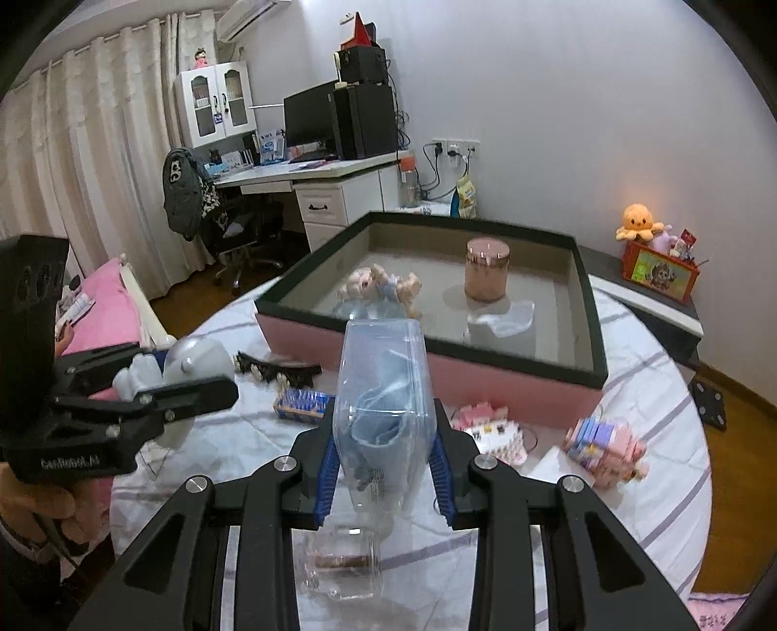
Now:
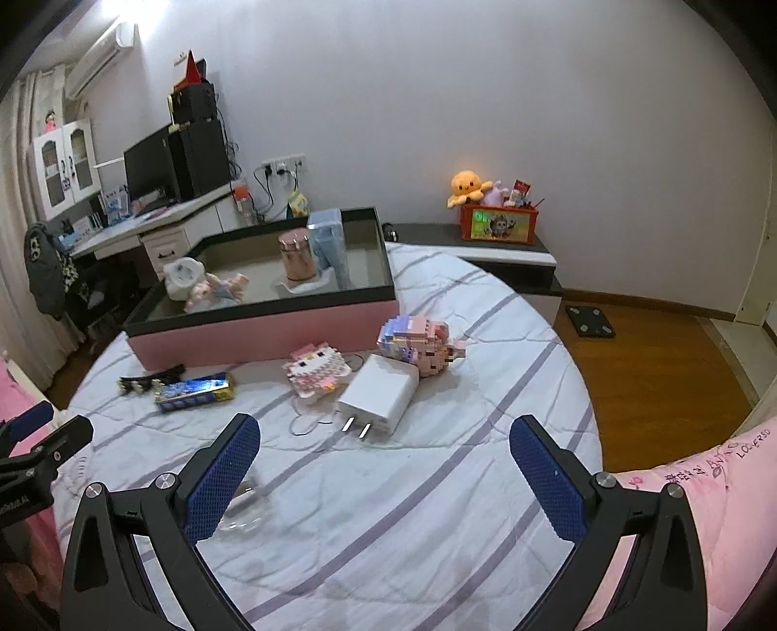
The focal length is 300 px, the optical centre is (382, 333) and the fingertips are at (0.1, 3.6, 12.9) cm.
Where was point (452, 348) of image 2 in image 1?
[636, 471]
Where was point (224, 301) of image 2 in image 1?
[387, 305]
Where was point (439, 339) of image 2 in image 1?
[632, 462]
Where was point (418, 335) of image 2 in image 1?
[618, 454]
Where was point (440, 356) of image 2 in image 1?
[622, 476]
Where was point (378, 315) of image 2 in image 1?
[575, 401]
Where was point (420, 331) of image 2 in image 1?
[620, 449]
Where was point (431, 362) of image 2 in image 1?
[610, 480]
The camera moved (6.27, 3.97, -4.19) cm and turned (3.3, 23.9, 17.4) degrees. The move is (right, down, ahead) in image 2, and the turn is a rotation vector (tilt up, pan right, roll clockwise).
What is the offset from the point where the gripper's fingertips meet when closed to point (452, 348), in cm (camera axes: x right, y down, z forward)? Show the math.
Match in image 1: (636, 471)
Lens distortion: too large to triangulate
Depth by eye ≈ 21.1 cm
Right of the camera = (x - centre x) × depth / focal length = (452 - 382) × 21.1 / 300 = 4.9 cm
Down from the camera = (y - centre y) × depth / focal length = (348 - 333) × 21.1 / 300 = 1.1 cm
Offset = (right, down, depth) - fingertips = (4.9, 1.1, 21.1) - (0.1, 3.6, 12.9) = (4.8, -2.5, 8.2) cm
Is that point where the fingertips would close? no
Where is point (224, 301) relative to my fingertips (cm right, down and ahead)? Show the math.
Match in image 1: (387, 305)
Lens distortion: too large to triangulate
Depth by eye ≈ 29.4 cm
Right of the camera ≈ -17.3 cm
Down from the camera ≈ -3.4 cm
Offset = (right, down, depth) - fingertips = (-17.3, -3.4, 29.4) - (0.1, 3.6, 12.9) = (-17.4, -7.0, 16.5) cm
Is that point where the fingertips would close? no
